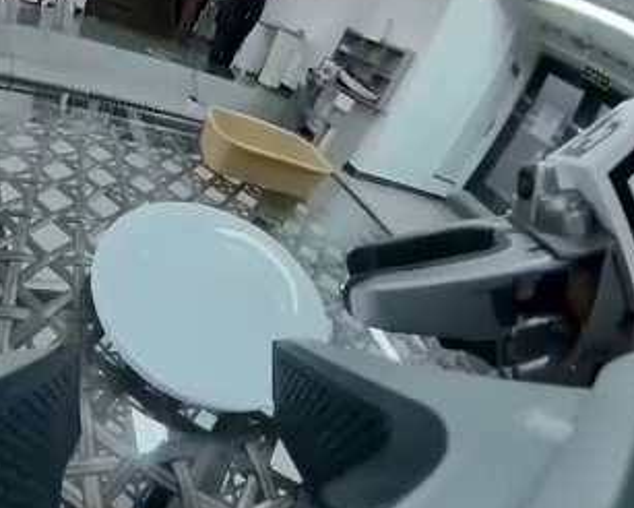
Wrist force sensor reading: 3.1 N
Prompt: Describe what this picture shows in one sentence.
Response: Robot grippers reach over a glass-topped table with a woven pattern beneath it, where a white plate and a yellow container sit in an indoor room.

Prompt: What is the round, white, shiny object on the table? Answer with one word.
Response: Plate

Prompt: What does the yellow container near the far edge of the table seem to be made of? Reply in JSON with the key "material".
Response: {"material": "plastic"}

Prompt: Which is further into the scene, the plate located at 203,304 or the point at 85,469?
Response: The plate located at 203,304.

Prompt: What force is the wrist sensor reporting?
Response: The wrist sensor is reporting a force of 3.1 N.

